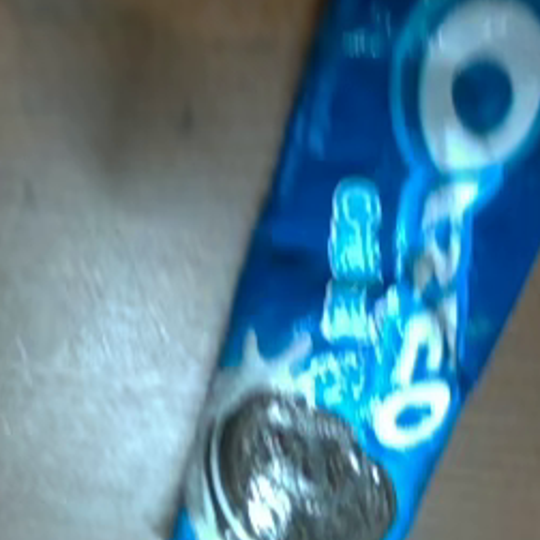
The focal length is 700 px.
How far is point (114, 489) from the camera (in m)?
0.187
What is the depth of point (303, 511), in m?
0.150
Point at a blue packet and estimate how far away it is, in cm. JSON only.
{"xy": [476, 50], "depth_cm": 10.8}
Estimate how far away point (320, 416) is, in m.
0.141
